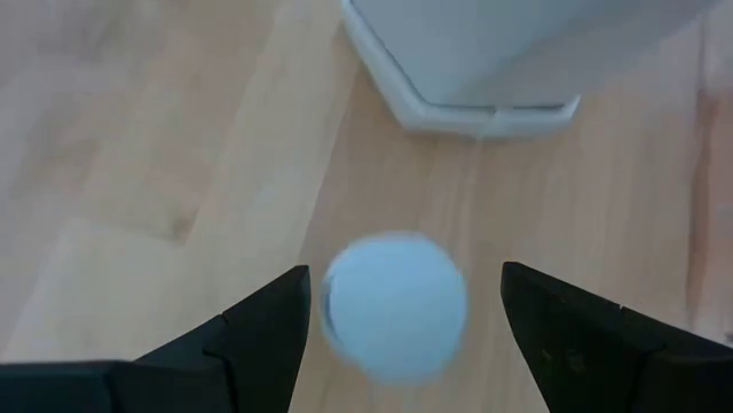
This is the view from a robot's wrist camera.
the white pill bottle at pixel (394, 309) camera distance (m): 0.09
